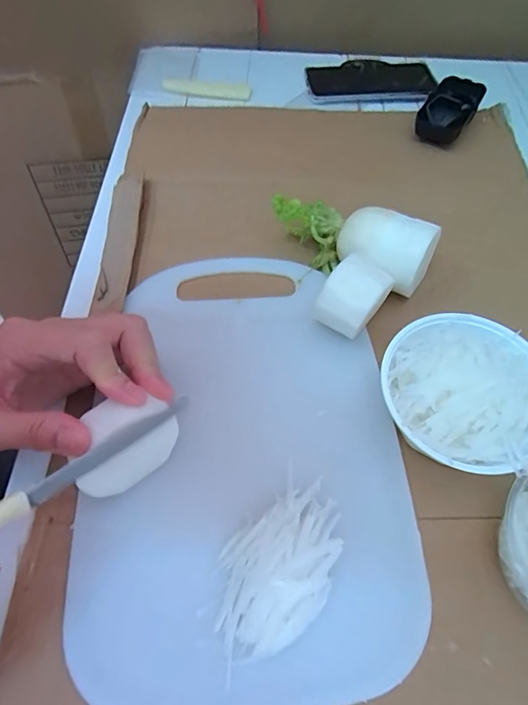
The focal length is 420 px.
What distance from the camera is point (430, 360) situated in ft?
0.874

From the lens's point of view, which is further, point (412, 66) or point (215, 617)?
point (412, 66)

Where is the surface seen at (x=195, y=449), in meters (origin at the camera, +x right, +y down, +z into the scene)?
(-0.046, 0.066, 0.283)

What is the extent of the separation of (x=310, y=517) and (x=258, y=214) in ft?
0.935

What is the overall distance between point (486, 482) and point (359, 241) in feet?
0.662

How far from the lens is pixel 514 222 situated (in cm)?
40.6

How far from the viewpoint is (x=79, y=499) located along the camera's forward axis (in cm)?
26.5

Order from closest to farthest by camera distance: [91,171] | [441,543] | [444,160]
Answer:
1. [441,543]
2. [444,160]
3. [91,171]

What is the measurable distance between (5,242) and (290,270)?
0.595 metres

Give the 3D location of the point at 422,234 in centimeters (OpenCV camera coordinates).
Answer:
(12.2, -8.9, 32.0)

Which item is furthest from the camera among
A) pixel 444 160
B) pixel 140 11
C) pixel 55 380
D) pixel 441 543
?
pixel 140 11

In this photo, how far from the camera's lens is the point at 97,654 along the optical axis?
0.224m

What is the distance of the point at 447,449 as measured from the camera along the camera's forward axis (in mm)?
247

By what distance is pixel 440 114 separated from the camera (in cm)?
47.0

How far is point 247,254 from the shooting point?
15.16 inches

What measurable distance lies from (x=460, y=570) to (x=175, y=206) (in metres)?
0.378

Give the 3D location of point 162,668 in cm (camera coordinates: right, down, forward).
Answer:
(-5.4, 17.0, 22.0)

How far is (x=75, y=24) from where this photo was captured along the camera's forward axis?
571 millimetres

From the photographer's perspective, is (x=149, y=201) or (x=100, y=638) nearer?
(x=100, y=638)

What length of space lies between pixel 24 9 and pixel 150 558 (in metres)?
0.665

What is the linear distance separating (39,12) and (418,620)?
2.485ft

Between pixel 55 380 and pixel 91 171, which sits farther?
pixel 91 171

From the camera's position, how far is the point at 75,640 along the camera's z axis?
0.750 ft
